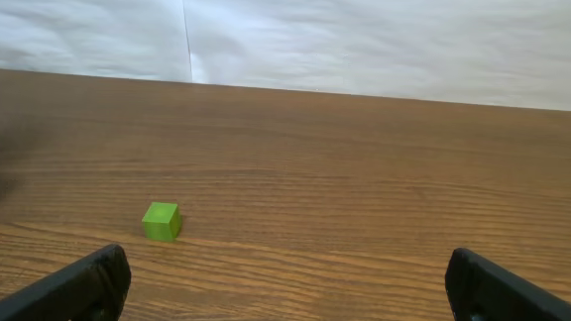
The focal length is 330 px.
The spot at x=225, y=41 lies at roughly 0.60 m from the camera.
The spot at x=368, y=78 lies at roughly 0.62 m from the camera.
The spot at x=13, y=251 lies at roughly 0.30 m from the camera.
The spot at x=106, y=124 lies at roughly 0.50 m from the camera.
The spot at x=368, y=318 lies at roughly 0.26 m from the camera.
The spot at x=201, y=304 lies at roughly 0.27 m from the camera.
